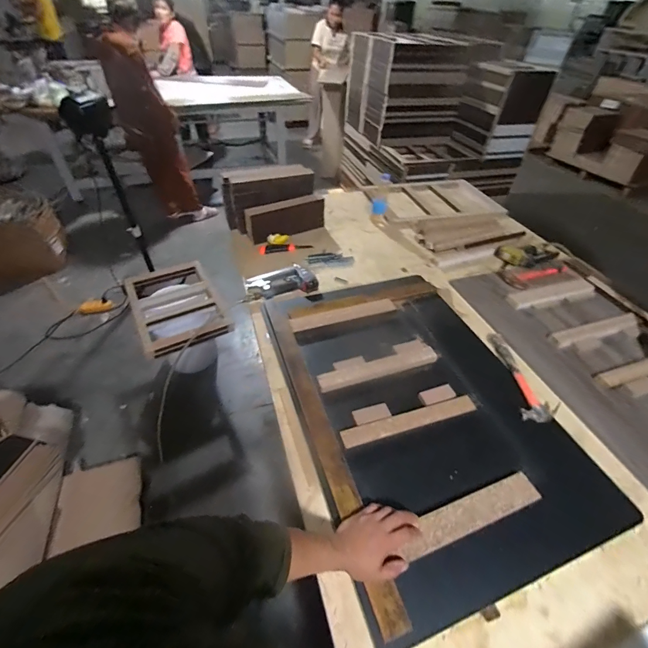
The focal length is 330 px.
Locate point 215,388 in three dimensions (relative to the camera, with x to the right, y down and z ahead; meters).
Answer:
(-0.592, 0.353, 1.823)

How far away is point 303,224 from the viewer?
53.50 inches

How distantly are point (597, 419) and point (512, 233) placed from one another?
85.6cm

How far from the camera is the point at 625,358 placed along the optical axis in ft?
2.947

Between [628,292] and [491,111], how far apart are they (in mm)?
1394

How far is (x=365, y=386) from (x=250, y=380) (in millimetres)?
1171

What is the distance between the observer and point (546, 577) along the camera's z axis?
566mm

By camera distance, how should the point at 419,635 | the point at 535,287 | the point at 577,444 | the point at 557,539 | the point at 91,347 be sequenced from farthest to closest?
1. the point at 91,347
2. the point at 535,287
3. the point at 577,444
4. the point at 557,539
5. the point at 419,635

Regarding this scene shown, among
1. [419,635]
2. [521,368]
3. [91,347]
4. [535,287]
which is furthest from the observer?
[91,347]

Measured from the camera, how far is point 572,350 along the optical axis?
35.77 inches

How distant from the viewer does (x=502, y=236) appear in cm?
133.9

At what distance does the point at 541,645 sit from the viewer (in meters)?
0.503

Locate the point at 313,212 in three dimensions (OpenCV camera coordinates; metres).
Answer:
(-0.042, -0.451, 1.360)

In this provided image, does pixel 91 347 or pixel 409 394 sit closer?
pixel 409 394

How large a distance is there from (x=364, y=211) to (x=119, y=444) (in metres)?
1.622

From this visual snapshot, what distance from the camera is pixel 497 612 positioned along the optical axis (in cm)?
53.0

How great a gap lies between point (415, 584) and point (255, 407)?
51.16 inches

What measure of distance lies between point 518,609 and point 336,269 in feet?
3.142

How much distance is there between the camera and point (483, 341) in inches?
37.05

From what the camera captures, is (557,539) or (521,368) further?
(521,368)

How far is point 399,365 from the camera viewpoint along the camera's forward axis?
84.0cm

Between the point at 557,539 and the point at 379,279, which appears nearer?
the point at 557,539

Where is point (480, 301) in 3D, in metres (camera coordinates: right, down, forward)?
(0.498, -0.072, 1.067)
